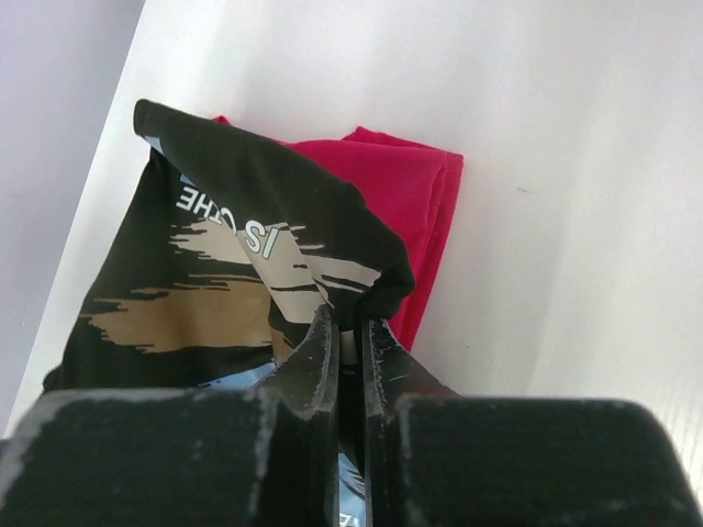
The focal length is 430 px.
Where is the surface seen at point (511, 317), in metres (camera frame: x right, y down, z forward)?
(0.106, 0.037, 0.291)

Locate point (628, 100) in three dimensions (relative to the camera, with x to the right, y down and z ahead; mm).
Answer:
(185, -110, 286)

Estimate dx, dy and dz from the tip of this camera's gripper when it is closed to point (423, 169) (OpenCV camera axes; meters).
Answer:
(0.047, -0.080, 0.138)

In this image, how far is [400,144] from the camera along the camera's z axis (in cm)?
33.2

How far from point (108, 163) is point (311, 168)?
425 mm

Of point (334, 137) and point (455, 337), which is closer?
point (455, 337)

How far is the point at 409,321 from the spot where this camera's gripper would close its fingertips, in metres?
0.16

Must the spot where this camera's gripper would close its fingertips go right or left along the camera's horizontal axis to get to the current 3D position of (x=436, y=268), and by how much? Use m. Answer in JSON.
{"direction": "right", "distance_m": 0.058}

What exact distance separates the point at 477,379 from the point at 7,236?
50.6cm

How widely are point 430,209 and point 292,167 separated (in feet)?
0.51

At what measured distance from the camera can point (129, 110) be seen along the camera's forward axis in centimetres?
47.1

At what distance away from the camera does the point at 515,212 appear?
0.30 m

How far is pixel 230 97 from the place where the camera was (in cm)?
41.8

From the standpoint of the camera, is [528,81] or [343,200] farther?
[528,81]

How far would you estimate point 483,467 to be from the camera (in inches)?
1.19

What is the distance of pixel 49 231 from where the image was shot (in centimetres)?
49.7

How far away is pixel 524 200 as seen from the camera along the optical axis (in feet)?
0.99

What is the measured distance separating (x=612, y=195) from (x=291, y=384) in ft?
0.92

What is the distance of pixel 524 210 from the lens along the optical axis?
301 mm

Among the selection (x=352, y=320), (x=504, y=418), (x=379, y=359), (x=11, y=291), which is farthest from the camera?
(x=11, y=291)

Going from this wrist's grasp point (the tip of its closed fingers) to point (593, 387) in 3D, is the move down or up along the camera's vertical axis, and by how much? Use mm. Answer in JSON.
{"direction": "down", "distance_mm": 61}

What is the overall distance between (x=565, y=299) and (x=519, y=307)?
30mm

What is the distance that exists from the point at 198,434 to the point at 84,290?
52.1cm

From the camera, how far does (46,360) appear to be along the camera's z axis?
0.47m

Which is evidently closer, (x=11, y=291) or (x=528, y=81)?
(x=528, y=81)

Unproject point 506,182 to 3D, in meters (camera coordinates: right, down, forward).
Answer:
(0.109, -0.058, 0.308)

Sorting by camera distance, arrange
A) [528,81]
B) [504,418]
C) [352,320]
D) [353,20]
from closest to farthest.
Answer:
[504,418] < [352,320] < [528,81] < [353,20]
